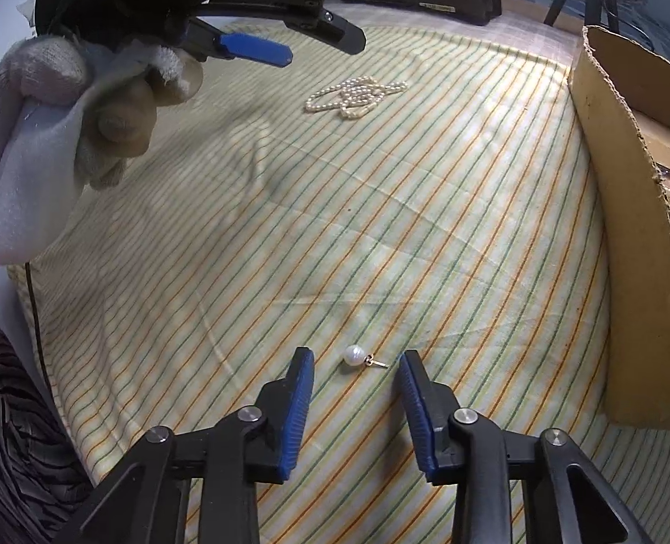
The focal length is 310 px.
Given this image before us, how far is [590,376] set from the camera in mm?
95

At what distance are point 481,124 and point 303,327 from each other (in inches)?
6.42

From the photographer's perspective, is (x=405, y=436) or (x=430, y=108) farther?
(x=430, y=108)

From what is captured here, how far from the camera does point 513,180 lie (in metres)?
0.143

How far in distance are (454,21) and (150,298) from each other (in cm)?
40.0

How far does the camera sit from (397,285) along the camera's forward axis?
0.136 m

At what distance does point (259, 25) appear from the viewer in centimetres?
33.8

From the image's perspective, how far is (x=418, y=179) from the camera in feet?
0.515

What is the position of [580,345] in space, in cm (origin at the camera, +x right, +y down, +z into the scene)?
(10.7, 3.2, 10.2)

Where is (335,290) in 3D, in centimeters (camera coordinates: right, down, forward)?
(0.0, 0.8, 14.2)

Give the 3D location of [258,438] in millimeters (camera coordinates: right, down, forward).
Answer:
(-19, 41, 68)

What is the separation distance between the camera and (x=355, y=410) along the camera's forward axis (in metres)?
0.118

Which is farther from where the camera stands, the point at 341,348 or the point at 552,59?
the point at 552,59

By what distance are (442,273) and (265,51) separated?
0.197 metres

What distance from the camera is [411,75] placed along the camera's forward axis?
0.672 ft

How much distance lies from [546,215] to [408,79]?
15.0 centimetres

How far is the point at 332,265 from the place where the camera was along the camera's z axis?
0.148 meters

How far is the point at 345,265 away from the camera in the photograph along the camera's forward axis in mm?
146

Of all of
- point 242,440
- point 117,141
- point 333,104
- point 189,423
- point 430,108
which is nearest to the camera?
point 242,440

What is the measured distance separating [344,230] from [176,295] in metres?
0.105

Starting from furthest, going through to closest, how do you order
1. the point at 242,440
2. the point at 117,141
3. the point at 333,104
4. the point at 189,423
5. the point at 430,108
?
the point at 333,104
the point at 430,108
the point at 189,423
the point at 117,141
the point at 242,440

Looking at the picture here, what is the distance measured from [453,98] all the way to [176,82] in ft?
0.577

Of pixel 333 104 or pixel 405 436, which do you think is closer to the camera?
pixel 405 436
